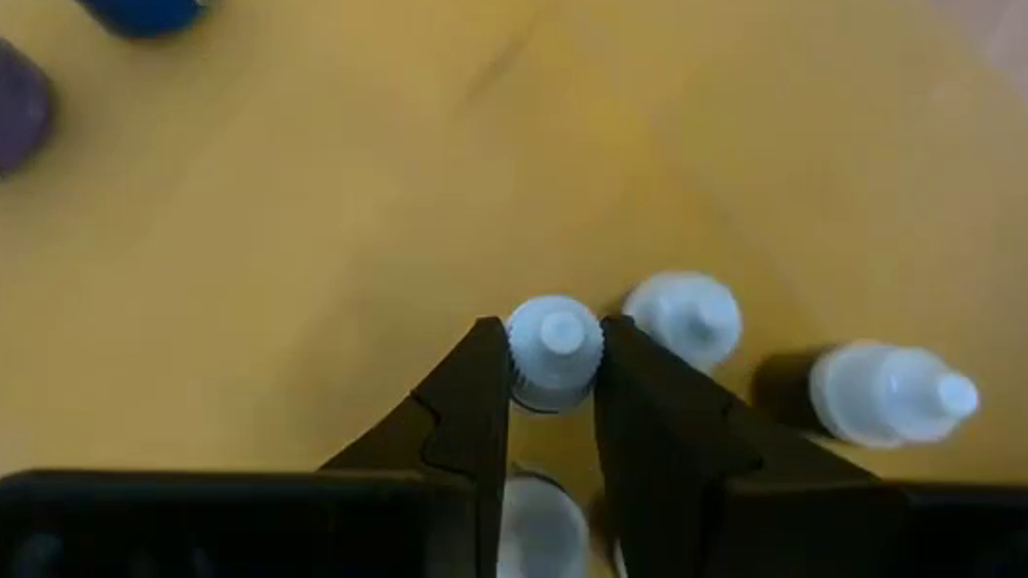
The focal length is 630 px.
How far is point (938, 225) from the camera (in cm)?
14.9
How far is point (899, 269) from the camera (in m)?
0.15
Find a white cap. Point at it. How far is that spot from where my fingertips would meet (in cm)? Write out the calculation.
Where the fingertips would meet: pixel (529, 346), depth ≈ 11.0 cm
White cap: pixel (893, 401), depth ≈ 9.7 cm
Ahead = object depth - fingertip depth = 9.7 - 11.0 = -1.3 cm
Right of the fingertips ≈ 5.6 cm
Down from the fingertips ≈ 0.7 cm
Straight-line distance = sqrt(ahead^2 + right^2 + down^2) = sqrt((-1.3)^2 + 5.6^2 + 0.7^2) = 5.8 cm
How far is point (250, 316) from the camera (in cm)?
13.9
